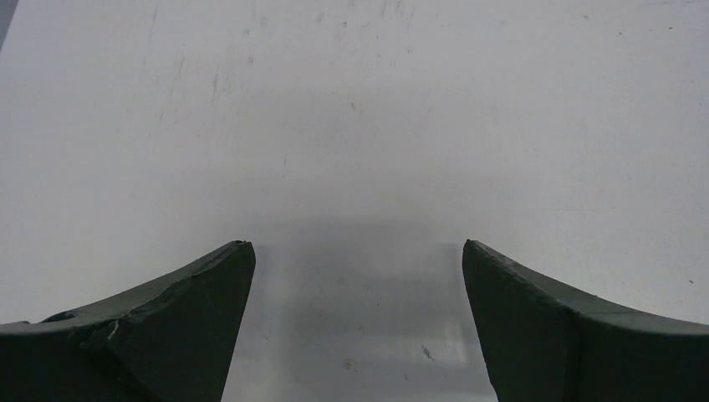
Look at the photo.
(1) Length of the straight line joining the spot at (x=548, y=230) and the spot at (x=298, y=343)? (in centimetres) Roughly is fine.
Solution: 14 centimetres.
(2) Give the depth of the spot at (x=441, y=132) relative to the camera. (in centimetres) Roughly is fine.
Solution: 20 centimetres.
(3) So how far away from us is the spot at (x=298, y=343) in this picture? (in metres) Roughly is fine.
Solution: 0.18 metres.
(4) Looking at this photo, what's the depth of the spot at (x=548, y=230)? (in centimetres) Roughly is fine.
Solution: 17 centimetres.
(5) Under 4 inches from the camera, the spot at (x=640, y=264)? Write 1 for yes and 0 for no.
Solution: 0
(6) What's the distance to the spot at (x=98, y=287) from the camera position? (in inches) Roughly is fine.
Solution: 7 inches.
